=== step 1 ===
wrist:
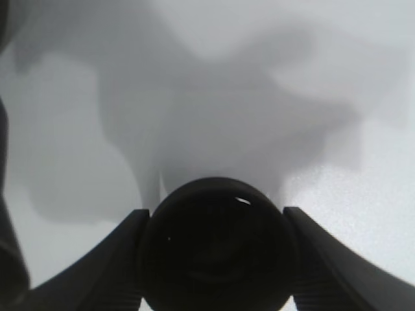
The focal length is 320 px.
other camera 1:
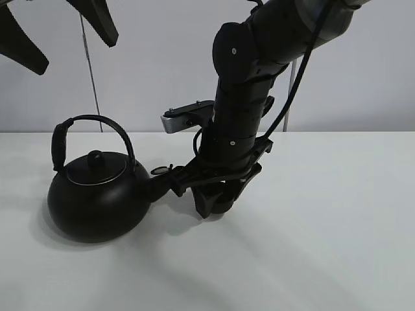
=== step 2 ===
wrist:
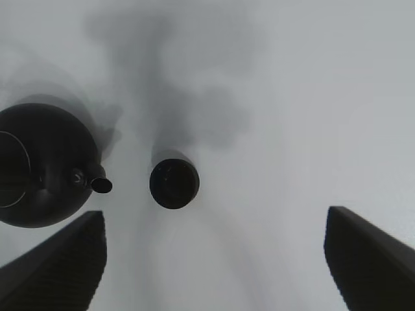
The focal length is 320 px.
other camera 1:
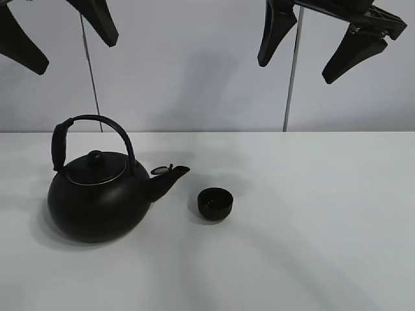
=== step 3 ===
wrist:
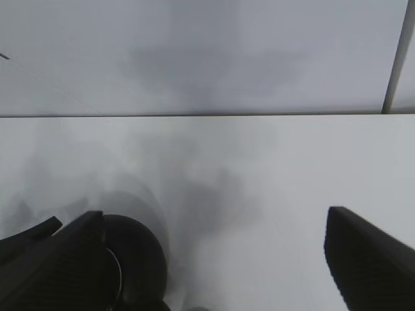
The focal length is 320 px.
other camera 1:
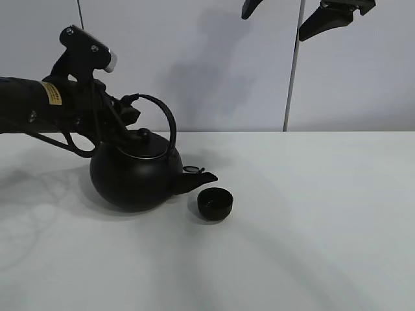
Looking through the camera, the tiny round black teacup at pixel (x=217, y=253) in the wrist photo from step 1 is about 5.1 inches away.
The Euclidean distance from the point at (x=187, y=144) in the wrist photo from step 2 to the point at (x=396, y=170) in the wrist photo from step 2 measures 8.0 inches.
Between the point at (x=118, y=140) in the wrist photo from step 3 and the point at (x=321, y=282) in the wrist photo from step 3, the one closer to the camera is the point at (x=321, y=282) in the wrist photo from step 3.
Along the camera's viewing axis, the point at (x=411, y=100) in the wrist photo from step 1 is 5.7 inches out.
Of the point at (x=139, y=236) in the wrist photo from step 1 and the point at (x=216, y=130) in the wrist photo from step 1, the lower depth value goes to the point at (x=139, y=236) in the wrist photo from step 1.
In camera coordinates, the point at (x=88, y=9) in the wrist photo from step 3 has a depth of 12.4 inches.
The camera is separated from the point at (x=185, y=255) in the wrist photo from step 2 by 14.1 inches.
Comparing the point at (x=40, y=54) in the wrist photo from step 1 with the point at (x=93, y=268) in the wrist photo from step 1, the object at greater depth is the point at (x=40, y=54) in the wrist photo from step 1.
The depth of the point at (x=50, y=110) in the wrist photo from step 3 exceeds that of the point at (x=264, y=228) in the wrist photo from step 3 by 5.2 inches.
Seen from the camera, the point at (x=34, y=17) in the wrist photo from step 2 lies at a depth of 15.2 inches.
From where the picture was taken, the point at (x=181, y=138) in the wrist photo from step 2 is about 13.9 inches away.
